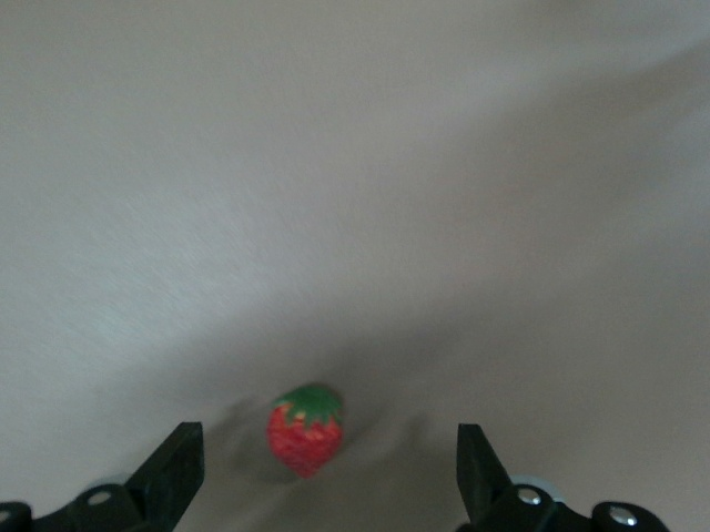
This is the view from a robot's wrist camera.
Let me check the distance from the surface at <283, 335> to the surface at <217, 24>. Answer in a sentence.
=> It comes to 154 millimeters.
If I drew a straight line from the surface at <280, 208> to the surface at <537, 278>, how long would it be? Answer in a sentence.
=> I get 141 millimeters.
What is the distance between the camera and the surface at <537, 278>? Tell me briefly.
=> Roughly 233 millimeters from the viewpoint.
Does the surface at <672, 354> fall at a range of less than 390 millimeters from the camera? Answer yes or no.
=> yes
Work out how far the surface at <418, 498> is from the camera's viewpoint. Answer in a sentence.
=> Its depth is about 204 millimeters.
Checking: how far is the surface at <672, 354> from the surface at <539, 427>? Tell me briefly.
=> Close to 98 millimeters.
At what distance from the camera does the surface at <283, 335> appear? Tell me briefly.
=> Around 198 millimeters.
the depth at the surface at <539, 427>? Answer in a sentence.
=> That's 223 millimeters.
